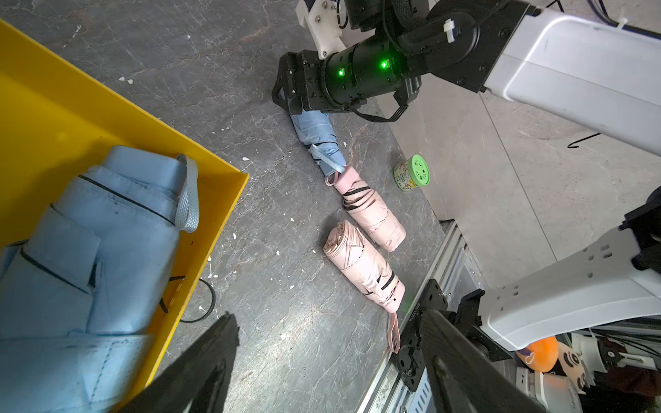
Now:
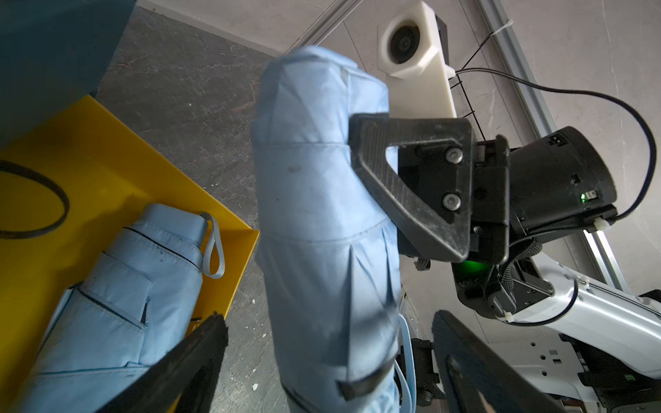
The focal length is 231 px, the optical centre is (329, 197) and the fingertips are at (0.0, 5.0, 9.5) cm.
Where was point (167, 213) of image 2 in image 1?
[130, 156]
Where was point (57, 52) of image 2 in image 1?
out of view
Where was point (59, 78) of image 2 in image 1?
out of view
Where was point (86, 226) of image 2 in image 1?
[43, 176]
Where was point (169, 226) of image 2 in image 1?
[132, 172]
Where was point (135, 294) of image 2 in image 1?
[79, 252]
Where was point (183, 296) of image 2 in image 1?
[148, 254]
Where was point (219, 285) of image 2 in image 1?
[204, 239]
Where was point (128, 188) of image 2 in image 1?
[93, 131]
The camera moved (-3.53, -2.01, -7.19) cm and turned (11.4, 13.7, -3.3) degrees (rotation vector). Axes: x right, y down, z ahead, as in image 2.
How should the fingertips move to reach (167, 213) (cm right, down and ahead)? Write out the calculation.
In image 1: (130, 156)
Lens distortion: small
Corrected for the turn = (130, 156) rotated by (-11.4, -13.7, 3.3) degrees = (16, 181)
Parallax in x = 16 - 167 = -151 px
Pixels from centre = 16 - 329 = -313 px
Depth = (focal length · move right - pixels from centre · move ahead) / parallax = (231 · (-3.53) - (-313) · (-7.19)) / (-151) = (-815.43 - 2250.47) / (-151) = -3065.9 / (-151) = 20.3 cm
Right of the camera = (x - centre x) · depth / focal length = (167 - 329) · 20.3 / 231 = -14.2 cm
Down from the camera = (y - centre y) · depth / focal length = (213 - 197) · 20.3 / 231 = 1.4 cm
Offset = (right, down, depth) - fingertips = (-14.2, 1.4, 20.3) - (0.0, 5.0, 9.5) = (-14.2, -3.6, 10.8) cm
Between the fingers? no
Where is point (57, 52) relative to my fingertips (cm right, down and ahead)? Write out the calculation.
In image 1: out of view, so can't triangulate
Estimated depth ≈ 9.6 cm
Right of the camera ≈ -11.4 cm
Down from the camera ≈ -5.6 cm
Offset = (right, down, depth) - fingertips = (-11.4, -5.6, 9.6) - (0.0, 5.0, 9.5) = (-11.4, -10.6, 0.1) cm
Between the fingers? no
